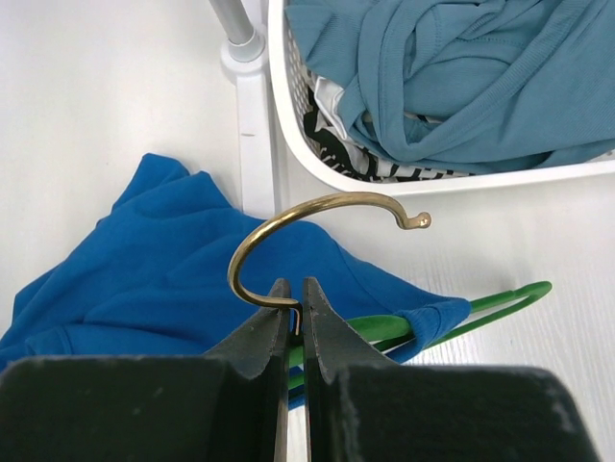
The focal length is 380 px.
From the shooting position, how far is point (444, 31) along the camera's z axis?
0.903 ft

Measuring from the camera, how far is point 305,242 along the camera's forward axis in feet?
1.036

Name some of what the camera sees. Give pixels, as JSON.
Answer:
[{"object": "green bar", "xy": [379, 328]}]

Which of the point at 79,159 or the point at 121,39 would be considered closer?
the point at 79,159

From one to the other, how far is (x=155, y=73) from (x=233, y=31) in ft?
0.380

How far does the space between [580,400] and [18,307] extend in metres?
0.478

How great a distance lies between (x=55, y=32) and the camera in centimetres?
41.6

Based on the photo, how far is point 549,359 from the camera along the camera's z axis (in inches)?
11.96

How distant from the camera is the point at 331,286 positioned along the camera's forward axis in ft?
1.013

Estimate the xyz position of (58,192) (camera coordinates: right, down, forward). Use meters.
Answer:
(-0.251, -0.041, 0.375)

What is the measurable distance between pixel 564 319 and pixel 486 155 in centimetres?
15.2

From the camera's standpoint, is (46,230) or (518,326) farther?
(46,230)

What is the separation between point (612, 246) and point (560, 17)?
0.190m

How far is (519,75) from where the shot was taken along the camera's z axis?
27.2 cm

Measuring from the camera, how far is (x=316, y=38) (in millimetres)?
283

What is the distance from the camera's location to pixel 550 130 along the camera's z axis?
0.894 ft

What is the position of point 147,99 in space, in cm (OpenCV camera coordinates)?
(-16.6, -13.9, 38.7)
